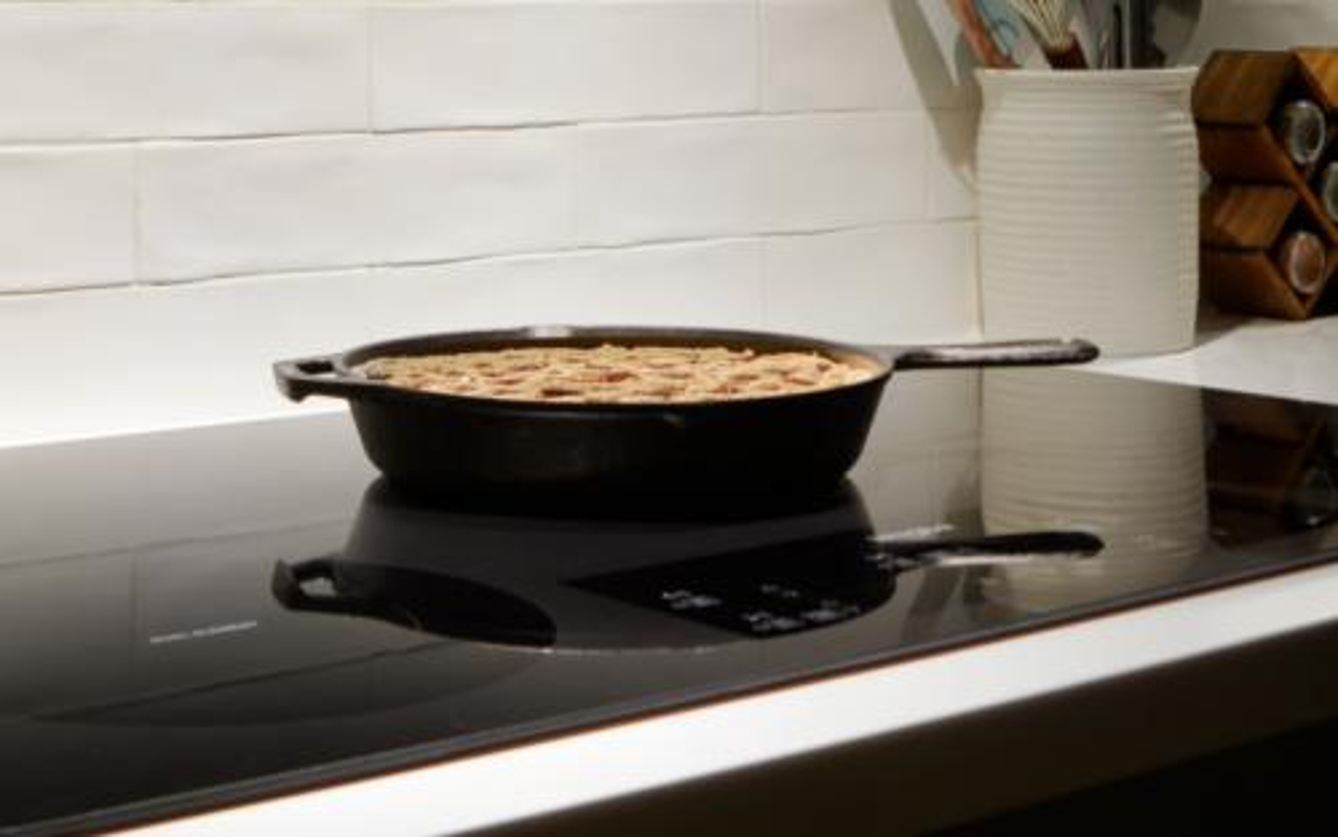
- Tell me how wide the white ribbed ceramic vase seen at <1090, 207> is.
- Approximately 147 mm
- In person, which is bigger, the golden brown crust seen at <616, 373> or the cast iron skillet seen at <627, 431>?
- The cast iron skillet
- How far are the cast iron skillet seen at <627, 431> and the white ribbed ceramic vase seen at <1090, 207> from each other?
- Approximately 587 mm
